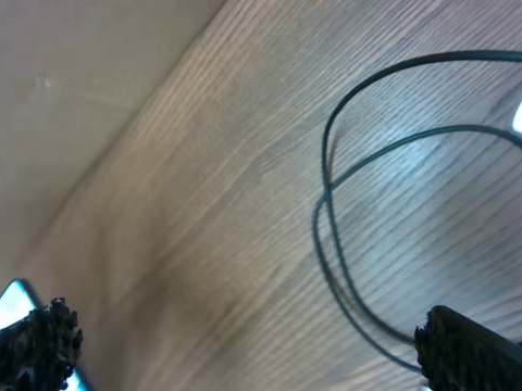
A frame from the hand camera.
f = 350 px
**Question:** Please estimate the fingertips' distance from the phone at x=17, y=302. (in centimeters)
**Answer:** about 23.9cm

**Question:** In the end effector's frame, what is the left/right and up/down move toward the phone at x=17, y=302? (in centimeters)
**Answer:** left by 17.4cm and down by 10.6cm

